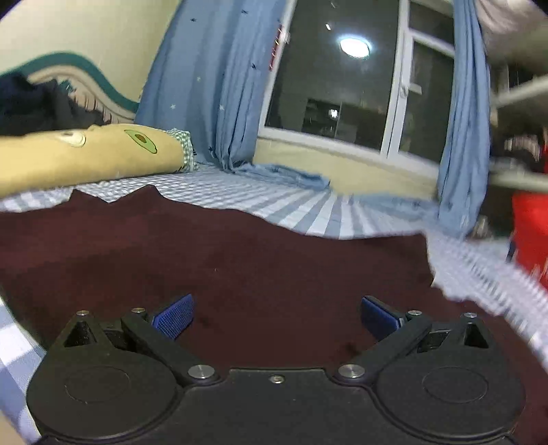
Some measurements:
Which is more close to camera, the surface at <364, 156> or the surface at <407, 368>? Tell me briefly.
That would be the surface at <407, 368>.
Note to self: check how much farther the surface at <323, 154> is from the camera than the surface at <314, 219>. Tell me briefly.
Depth difference is 0.84 m.
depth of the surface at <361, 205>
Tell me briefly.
Its depth is about 1.14 m.
